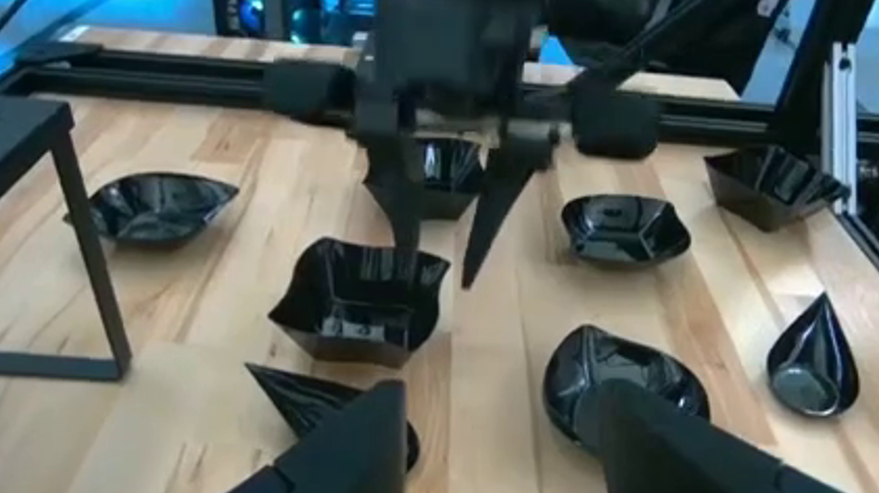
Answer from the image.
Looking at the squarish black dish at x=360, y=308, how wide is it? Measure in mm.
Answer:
About 87 millimetres
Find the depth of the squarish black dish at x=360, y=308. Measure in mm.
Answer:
About 404 millimetres
